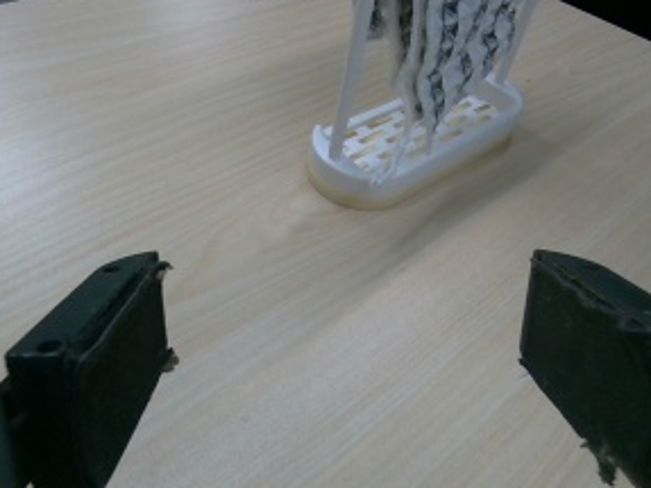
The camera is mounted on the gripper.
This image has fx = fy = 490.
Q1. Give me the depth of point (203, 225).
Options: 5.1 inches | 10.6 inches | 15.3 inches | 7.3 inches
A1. 10.6 inches

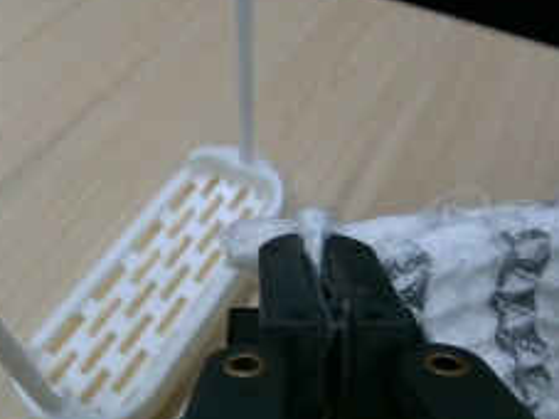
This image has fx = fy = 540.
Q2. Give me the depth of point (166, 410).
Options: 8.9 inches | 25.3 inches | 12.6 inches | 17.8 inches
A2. 8.9 inches

